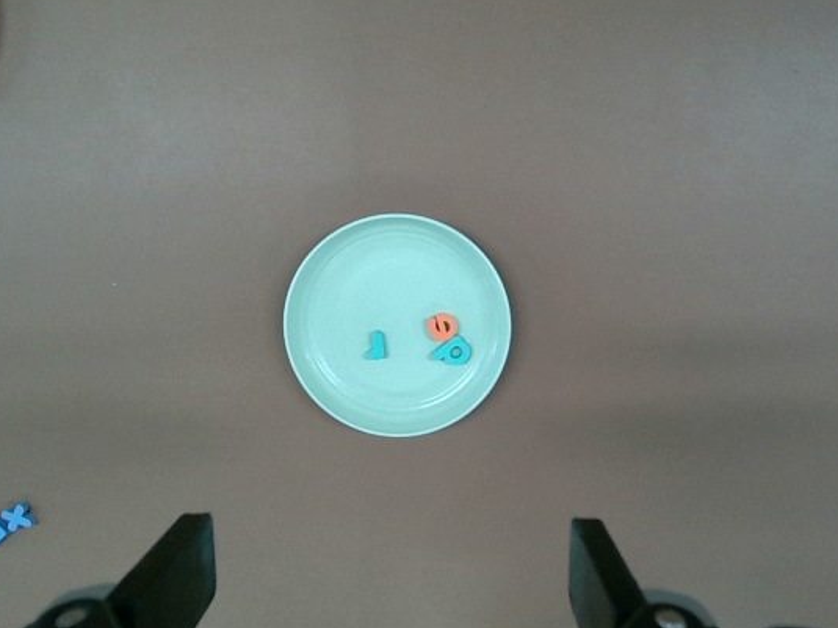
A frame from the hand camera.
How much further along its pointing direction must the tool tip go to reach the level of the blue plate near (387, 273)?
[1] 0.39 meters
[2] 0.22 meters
1
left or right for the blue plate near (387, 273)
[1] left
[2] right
1
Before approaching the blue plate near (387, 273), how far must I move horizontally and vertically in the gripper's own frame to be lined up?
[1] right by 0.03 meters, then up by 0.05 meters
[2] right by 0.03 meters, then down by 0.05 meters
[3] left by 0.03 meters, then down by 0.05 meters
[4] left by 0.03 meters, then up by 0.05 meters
4
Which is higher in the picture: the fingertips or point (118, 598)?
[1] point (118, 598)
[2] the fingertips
2
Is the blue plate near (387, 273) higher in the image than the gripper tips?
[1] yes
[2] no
1
